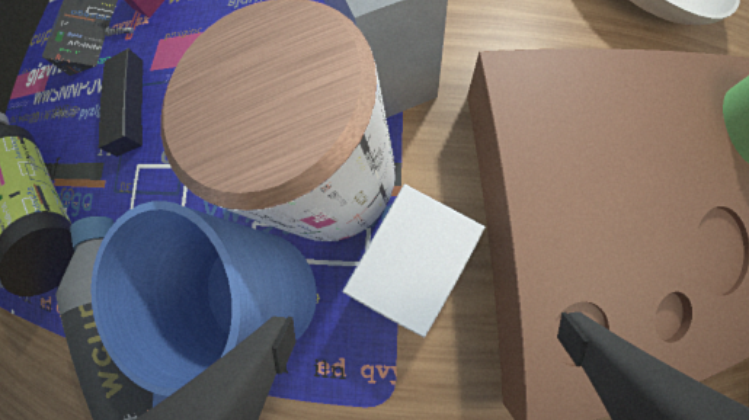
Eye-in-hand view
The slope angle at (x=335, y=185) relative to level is 90 deg.
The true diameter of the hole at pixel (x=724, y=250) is 0.047 m.
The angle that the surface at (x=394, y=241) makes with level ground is 0 deg.
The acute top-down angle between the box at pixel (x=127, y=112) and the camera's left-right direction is 75 deg.
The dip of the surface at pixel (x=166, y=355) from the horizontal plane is 90 deg.
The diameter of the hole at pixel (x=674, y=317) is 0.025 m.
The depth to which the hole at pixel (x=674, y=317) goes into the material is 0.008 m.
